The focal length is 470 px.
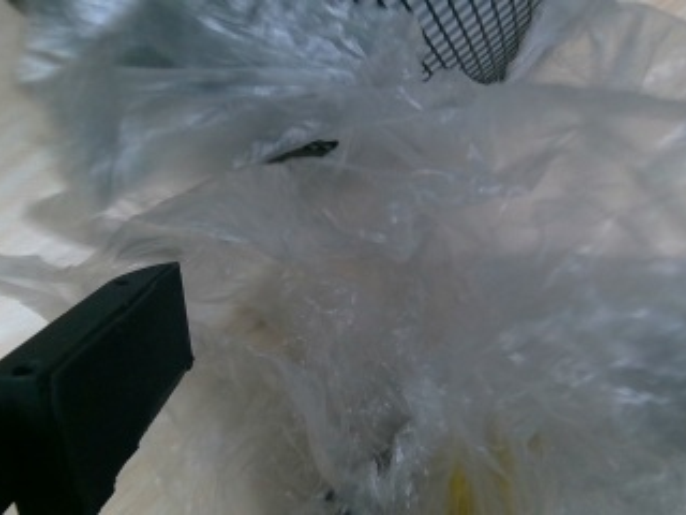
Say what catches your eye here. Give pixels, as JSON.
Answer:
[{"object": "crumpled bag", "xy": [474, 267]}]

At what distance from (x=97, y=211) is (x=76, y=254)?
0.013 meters

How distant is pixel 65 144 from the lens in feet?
0.457

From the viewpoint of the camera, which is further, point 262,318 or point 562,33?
point 562,33

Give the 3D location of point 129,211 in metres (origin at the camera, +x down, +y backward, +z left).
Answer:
(-0.013, -0.134, 0.060)

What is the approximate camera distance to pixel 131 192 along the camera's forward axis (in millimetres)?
137

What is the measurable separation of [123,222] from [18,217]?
0.025m

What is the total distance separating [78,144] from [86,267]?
38mm

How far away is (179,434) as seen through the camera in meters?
0.107

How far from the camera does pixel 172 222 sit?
128 millimetres

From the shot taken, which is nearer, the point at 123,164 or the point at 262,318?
the point at 262,318

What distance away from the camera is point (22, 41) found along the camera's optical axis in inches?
5.74

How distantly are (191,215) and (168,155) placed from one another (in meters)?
0.024

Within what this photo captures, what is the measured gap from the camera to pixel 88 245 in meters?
0.132

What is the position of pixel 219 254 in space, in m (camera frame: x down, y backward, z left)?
(-0.001, -0.124, 0.032)

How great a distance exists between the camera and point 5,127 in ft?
0.447

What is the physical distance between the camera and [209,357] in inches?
4.55
